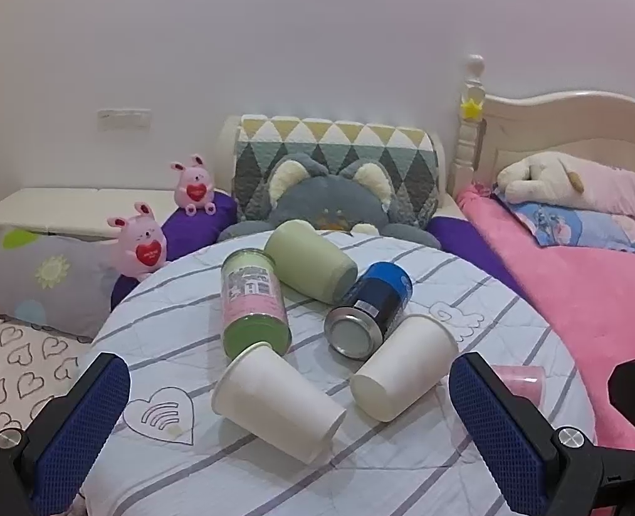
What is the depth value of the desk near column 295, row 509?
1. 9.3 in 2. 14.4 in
1
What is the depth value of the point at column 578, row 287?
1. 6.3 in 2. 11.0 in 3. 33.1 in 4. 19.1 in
3
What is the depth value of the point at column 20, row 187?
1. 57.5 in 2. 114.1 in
1
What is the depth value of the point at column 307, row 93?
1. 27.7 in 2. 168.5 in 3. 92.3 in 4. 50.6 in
4
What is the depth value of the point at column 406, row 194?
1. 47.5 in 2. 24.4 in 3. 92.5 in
1
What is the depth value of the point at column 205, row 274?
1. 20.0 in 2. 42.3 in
1
